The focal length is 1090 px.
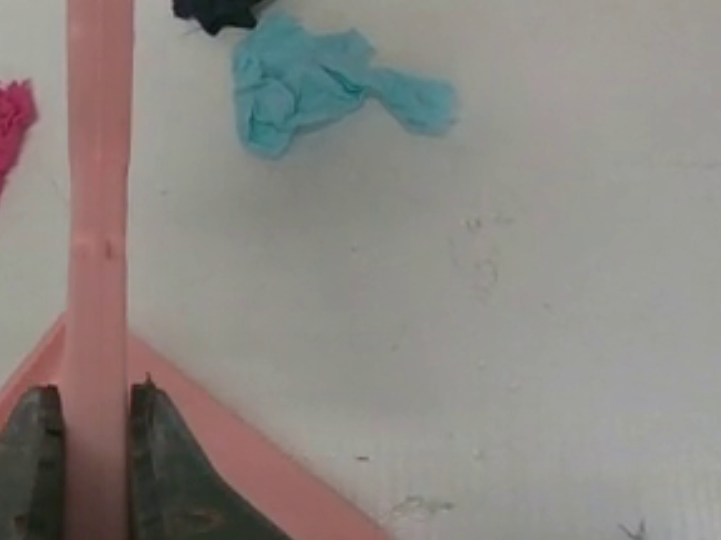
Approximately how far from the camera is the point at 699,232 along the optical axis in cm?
36.1

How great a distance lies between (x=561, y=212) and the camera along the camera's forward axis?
0.370m

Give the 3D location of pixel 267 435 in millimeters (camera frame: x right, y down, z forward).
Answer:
(-32, 56, 365)

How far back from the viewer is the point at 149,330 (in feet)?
1.255

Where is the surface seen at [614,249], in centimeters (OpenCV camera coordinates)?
(7.6, -0.6, 36.4)

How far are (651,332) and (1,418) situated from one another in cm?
22.2

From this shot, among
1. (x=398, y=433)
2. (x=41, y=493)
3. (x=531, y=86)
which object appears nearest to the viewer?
(x=41, y=493)

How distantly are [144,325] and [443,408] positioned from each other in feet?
0.355

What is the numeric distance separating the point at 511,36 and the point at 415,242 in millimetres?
79

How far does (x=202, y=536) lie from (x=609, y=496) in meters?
0.272

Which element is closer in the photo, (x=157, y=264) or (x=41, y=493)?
(x=41, y=493)

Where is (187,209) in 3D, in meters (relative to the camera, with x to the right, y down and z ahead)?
(-0.064, -0.022, 0.393)

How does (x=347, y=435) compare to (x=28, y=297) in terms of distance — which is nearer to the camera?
(x=347, y=435)

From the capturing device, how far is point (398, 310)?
1.211ft

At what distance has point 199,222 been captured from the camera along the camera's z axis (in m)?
0.391

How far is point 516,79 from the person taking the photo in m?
0.385

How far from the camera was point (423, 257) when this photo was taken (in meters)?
0.373

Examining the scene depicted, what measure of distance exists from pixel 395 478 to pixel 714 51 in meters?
0.170

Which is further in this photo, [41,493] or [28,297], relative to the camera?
[28,297]

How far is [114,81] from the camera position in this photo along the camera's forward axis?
0.409 feet

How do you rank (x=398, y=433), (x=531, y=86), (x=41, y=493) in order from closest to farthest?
(x=41, y=493) < (x=398, y=433) < (x=531, y=86)

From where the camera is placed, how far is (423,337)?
36.6 centimetres

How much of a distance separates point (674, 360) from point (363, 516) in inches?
4.12
